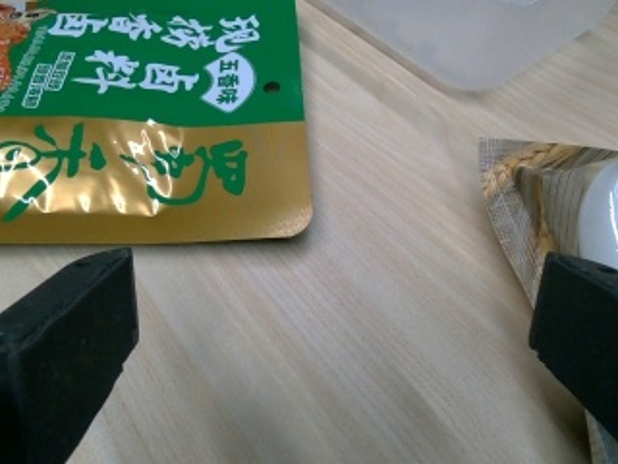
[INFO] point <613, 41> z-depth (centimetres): 25
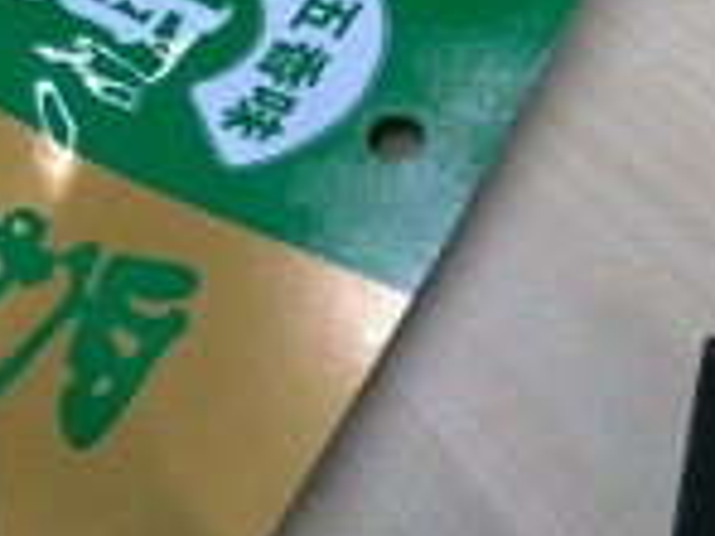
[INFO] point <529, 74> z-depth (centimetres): 16
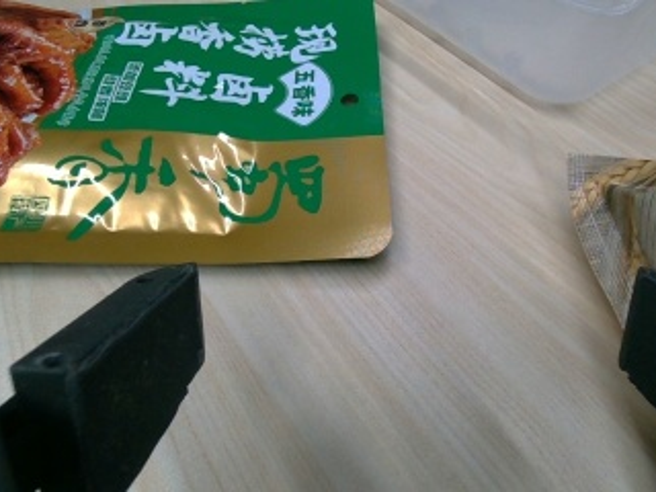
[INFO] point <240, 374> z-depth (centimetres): 14
